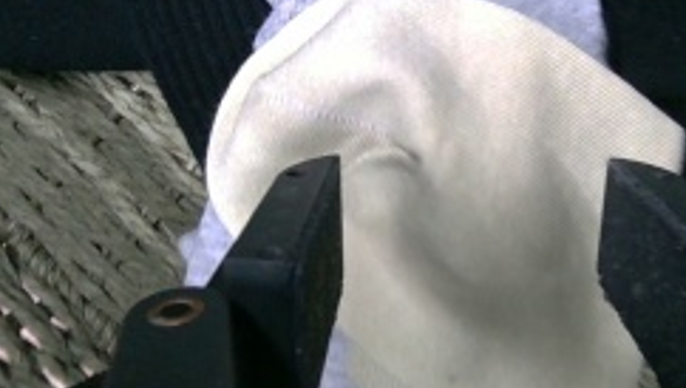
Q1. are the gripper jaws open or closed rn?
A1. open

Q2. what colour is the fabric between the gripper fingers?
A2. cream / off-white

Q3. What's the camera's distance to point <582, 196>?
A3. 10.4 cm

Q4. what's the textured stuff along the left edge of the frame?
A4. woven, wicker-like surface

Q5. How far does the camera sit from the cream sock @ <457, 196>?
A5. 11.5 cm

